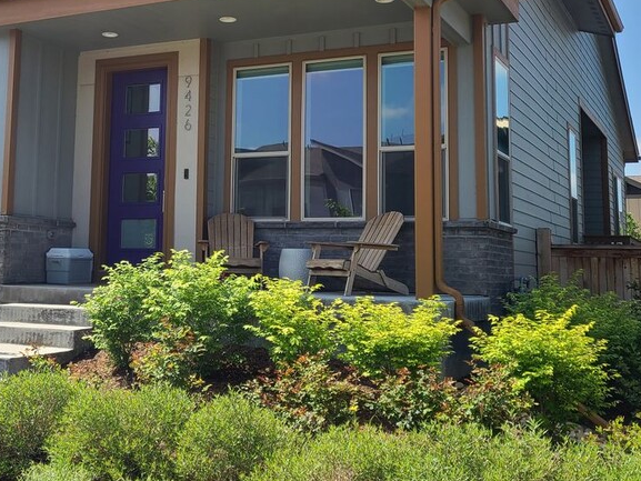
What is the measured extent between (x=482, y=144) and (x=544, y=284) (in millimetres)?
1362

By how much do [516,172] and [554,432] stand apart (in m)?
4.81

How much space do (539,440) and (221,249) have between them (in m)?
5.11

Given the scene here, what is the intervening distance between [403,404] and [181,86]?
5.01 m

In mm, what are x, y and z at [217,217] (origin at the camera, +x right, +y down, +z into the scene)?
(-1052, -236, 8703)

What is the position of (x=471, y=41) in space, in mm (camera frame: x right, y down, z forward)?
(1403, -1867, 8153)

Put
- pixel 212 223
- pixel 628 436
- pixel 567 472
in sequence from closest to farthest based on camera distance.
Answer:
pixel 567 472 → pixel 628 436 → pixel 212 223

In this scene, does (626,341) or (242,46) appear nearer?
(626,341)

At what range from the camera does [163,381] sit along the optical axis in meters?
5.52

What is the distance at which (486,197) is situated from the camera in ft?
26.3

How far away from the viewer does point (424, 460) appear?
11.7 ft

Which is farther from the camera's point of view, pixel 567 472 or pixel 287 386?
pixel 287 386

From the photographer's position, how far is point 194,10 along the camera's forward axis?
7835mm

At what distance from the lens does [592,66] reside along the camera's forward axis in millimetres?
15968

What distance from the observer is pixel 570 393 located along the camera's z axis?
17.0 feet

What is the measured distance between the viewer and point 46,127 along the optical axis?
29.0 ft

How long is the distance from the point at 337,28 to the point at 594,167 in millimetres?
10037

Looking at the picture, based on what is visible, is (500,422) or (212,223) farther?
(212,223)

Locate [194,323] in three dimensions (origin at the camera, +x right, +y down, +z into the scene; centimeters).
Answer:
(-85, 56, 581)

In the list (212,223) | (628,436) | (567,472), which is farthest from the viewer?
(212,223)

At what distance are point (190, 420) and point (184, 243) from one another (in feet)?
15.2

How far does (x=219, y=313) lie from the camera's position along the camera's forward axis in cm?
584

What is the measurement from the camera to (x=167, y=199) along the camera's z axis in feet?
29.2
